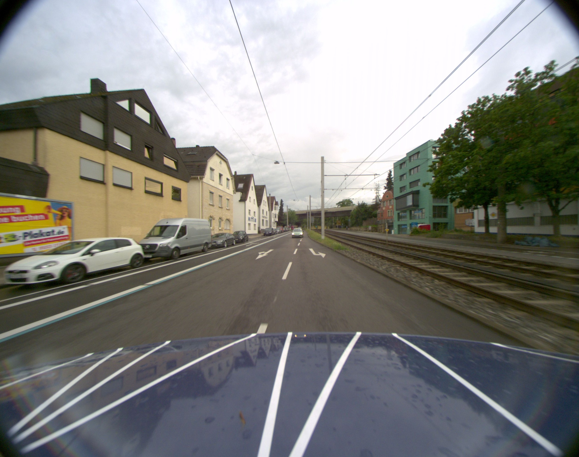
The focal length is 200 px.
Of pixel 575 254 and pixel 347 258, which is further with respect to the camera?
pixel 575 254

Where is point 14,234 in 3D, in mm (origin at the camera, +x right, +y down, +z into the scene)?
(-12596, 161, 9275)

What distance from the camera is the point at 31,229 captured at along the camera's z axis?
32.3ft

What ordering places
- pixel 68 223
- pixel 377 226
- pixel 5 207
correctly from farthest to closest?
pixel 377 226, pixel 68 223, pixel 5 207

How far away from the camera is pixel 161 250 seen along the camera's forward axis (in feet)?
35.8

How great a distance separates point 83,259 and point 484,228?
39.1 metres

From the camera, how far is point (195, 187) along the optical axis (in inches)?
996

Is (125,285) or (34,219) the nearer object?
(125,285)

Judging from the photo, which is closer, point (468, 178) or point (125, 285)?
point (125, 285)

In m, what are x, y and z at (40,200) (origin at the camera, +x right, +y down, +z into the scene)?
(-12.54, -1.53, 10.20)

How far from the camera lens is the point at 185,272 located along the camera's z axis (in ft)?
28.2

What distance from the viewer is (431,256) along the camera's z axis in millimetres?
10921

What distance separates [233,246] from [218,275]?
14.1 metres

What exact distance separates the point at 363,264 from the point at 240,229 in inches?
1425

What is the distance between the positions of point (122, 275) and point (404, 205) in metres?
50.0

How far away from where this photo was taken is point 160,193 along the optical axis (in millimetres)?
18007

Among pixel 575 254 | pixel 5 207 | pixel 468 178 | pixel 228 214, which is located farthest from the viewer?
pixel 228 214

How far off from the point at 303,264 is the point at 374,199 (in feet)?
242

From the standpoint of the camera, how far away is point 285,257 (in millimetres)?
11669

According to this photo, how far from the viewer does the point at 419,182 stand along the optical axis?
42346 mm

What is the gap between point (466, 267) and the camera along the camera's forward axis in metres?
7.91

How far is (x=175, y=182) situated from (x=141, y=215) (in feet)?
17.4

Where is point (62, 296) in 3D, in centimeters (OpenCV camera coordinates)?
(-648, 185, 576)
